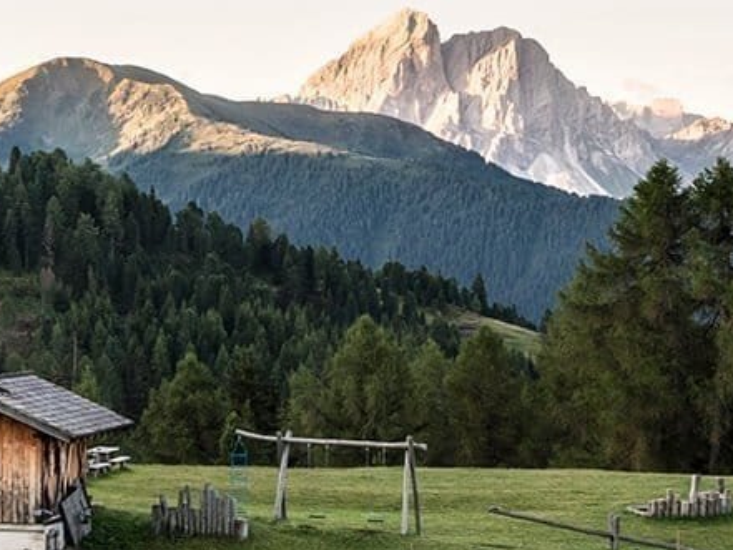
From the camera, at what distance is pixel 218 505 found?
48.7 metres

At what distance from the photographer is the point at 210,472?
2675 inches

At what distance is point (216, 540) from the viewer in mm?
48227

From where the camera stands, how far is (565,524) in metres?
55.9

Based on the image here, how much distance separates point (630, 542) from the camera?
174ft

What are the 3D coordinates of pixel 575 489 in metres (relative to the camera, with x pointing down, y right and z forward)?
(6.55, 6.16, 64.38)

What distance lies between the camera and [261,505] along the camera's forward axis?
55838 millimetres

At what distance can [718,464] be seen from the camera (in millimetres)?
82942

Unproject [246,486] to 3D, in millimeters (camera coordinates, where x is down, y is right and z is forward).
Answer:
(6193, -3548, 59631)

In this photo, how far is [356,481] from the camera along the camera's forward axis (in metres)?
67.0

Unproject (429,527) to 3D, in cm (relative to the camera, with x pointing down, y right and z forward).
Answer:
(657, 150, 5393)

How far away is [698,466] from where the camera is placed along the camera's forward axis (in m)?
84.4
